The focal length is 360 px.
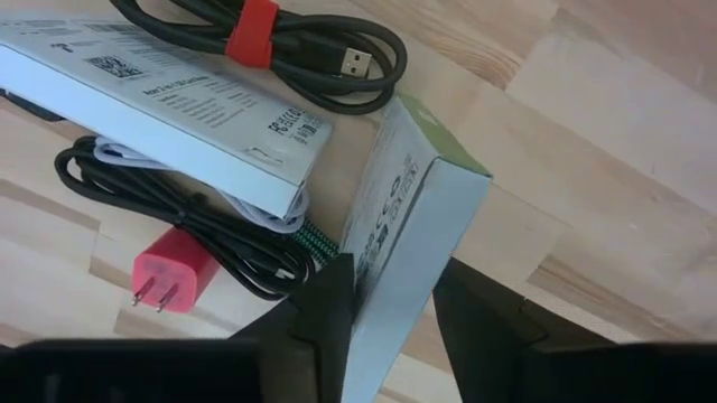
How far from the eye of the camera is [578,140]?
193 mm

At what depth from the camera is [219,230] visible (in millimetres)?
201

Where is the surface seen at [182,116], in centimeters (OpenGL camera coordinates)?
(-5.9, 2.9, -11.9)

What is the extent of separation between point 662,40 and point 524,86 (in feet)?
0.213

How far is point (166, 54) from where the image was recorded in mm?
159

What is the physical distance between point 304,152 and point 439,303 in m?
0.077

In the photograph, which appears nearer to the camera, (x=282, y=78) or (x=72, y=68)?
(x=72, y=68)

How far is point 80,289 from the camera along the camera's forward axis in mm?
248

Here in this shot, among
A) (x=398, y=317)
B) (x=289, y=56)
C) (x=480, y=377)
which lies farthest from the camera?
(x=289, y=56)

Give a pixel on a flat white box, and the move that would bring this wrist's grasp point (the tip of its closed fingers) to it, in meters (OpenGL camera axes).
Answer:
[158,106], offset (-0.076, 0.050, -0.008)

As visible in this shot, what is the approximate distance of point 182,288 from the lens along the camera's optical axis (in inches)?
7.69

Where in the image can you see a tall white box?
[409,240]

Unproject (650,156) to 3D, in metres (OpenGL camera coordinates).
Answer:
(0.157, 0.026, -0.194)

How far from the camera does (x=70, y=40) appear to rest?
12.6 centimetres

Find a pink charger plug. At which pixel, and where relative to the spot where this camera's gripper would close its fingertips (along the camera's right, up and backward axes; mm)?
[171,274], offset (-111, -19, -84)

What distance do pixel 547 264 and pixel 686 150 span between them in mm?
94

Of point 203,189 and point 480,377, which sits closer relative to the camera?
point 480,377

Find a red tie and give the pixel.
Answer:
(263,39)

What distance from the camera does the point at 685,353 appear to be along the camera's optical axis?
3.6 cm

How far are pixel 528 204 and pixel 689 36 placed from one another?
0.106 metres

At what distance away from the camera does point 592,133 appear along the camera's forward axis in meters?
0.191
